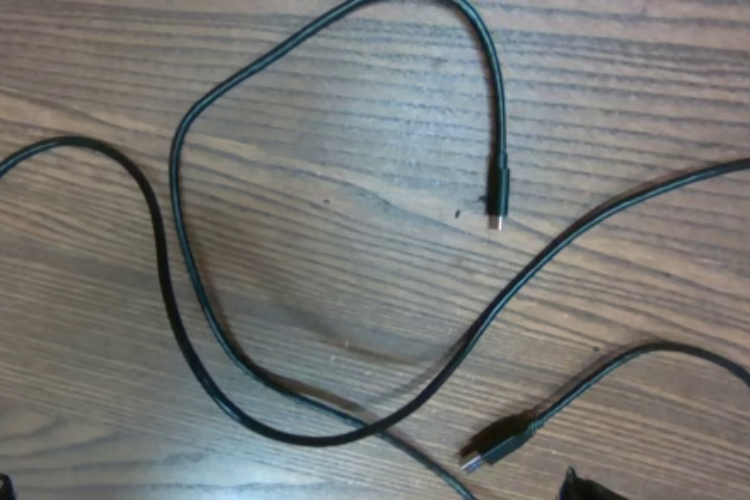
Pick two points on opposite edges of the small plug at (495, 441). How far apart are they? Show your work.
Real span ≈ 4.6 cm
Opposite edges: (462, 465), (534, 416)
Span in the image = √((534 - 462)² + (465 - 416)²) = 87 px
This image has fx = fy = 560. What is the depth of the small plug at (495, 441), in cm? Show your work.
Depth = focal length × real span / span in the image = 560 × 4.6 / 87 = 29.6 cm
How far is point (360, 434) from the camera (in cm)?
29.9
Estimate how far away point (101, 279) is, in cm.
28.6
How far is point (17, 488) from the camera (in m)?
0.32
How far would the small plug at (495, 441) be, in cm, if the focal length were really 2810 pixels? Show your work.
Depth = focal length × real span / span in the image = 2810 × 4.6 / 87 = 148.6 cm
